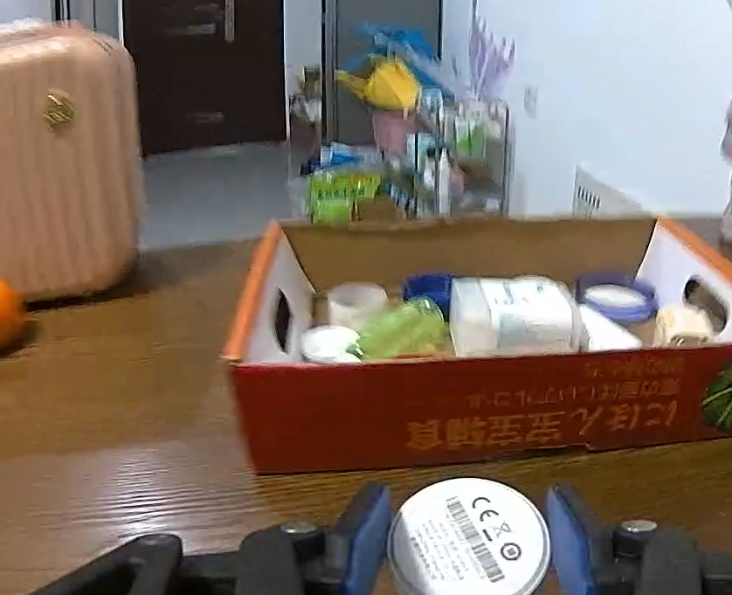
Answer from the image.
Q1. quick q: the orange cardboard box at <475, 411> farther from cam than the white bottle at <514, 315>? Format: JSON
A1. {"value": false}

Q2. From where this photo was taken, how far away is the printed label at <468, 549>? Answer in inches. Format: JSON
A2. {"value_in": 4.9}

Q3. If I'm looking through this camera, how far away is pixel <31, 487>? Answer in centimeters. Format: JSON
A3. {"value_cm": 34.5}

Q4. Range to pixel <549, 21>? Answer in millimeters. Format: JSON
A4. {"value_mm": 1750}

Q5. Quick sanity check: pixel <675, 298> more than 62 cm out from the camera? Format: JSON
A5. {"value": false}

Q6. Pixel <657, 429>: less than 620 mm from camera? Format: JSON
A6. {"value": true}

